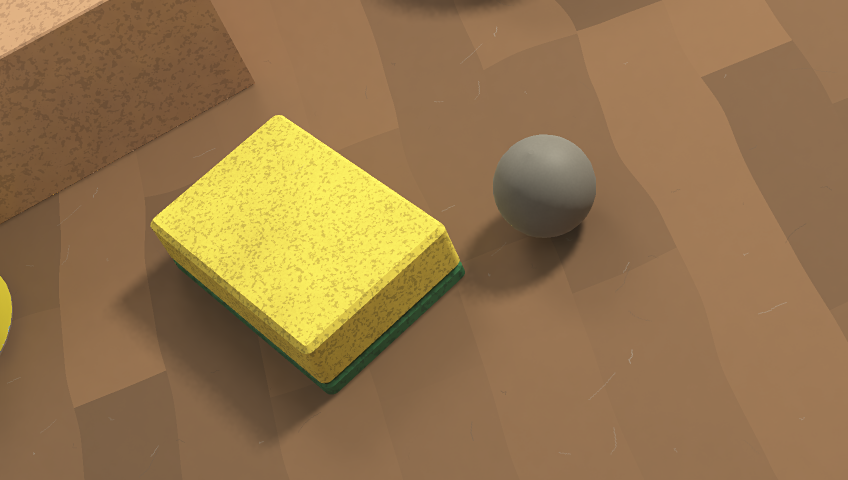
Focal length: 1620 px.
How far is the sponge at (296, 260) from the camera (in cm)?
57.6
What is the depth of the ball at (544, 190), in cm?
55.6
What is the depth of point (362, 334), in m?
0.55
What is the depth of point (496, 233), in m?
0.58
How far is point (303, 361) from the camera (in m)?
0.55
